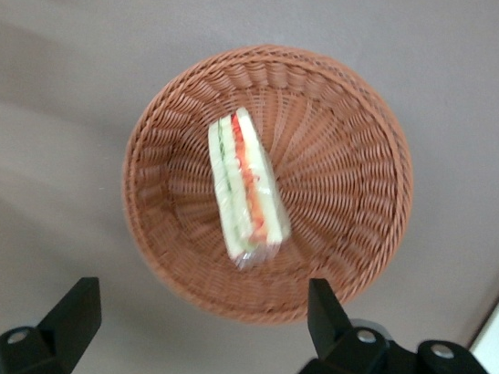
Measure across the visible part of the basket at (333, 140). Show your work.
Actual size ≈ 29.1 cm
Edge pixels: (134, 236), (402, 130)
Apparent size = √((402 − 134)² + (236 − 130)²) = 288 px
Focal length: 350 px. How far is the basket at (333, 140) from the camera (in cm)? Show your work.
Distance from the camera = focal length × actual size / apparent size = 350 × 29.1 / 288 = 35.4 cm
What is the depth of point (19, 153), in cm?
42.6
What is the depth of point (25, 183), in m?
0.434
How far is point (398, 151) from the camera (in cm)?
33.4
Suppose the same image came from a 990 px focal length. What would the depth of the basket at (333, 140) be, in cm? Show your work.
Distance from the camera = focal length × actual size / apparent size = 990 × 29.1 / 288 = 100.0 cm
